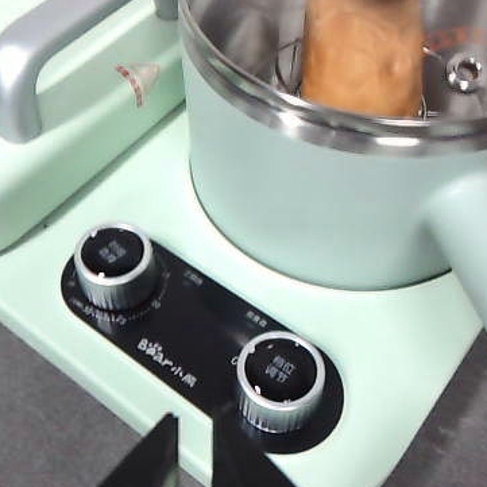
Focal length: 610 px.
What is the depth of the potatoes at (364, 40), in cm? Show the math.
Physical size ~ 4.6 cm
Edge pixels: (306, 36), (423, 45)
Apparent size = sqrt((423 - 306)**2 + (45 - 36)**2) = 117 px
Distance from the camera = focal length * physical size / apparent size = 610 * 4.6 / 117 = 24.0 cm
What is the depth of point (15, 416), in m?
0.296
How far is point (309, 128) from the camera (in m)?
0.203
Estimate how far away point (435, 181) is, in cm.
20.7
